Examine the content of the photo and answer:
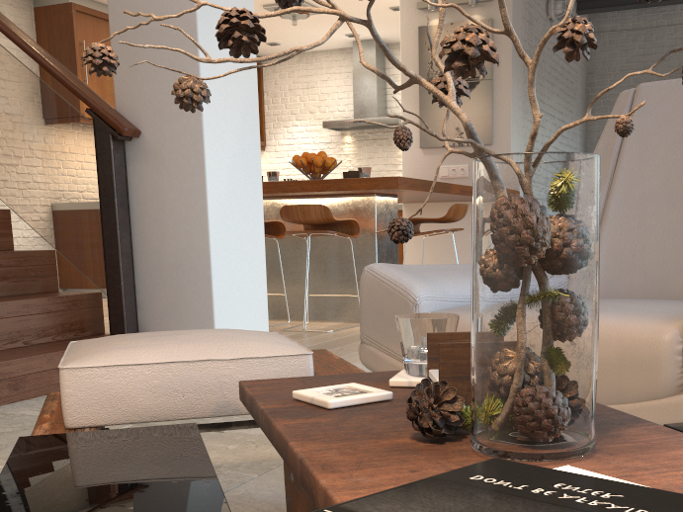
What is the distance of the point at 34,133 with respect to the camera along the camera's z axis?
4.08 m

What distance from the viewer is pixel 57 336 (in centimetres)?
378

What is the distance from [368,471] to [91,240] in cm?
342

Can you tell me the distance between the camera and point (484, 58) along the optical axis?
2.57 ft

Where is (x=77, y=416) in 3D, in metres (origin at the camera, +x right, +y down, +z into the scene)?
(-0.41, 0.25, 1.36)

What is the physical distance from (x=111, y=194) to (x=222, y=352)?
2589 millimetres

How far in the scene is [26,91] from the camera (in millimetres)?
4090

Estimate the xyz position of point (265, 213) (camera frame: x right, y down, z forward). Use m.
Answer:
(-0.52, -0.28, 6.08)

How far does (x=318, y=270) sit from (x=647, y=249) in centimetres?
377

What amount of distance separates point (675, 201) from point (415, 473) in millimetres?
1749

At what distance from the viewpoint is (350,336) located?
5.03 metres

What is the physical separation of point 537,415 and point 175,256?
323cm

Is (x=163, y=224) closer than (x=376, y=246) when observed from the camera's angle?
Yes

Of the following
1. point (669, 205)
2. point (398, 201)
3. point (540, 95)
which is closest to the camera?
point (669, 205)

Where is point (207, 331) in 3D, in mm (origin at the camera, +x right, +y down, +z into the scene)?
(-247, 140, 1607)

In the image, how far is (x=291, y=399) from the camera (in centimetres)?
111

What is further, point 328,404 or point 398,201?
point 398,201

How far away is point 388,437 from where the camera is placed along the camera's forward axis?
885 mm

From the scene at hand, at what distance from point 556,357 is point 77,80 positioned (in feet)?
11.8

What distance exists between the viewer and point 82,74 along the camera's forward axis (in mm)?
8750

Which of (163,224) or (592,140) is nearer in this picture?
(163,224)

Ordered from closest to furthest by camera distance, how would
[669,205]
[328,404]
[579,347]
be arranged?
1. [579,347]
2. [328,404]
3. [669,205]

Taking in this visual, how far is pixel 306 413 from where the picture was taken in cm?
102
